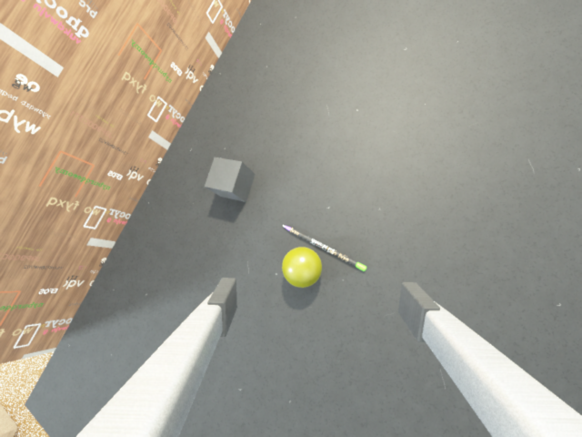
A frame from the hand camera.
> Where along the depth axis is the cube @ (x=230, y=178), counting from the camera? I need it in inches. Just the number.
15.8
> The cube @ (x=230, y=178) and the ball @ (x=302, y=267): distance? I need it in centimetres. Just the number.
18.0
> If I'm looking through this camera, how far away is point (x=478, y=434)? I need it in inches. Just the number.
11.6
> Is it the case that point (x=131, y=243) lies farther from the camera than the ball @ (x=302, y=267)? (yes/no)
yes
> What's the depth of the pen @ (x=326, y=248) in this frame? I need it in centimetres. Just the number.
38.2
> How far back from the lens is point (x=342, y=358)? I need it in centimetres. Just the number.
35.0
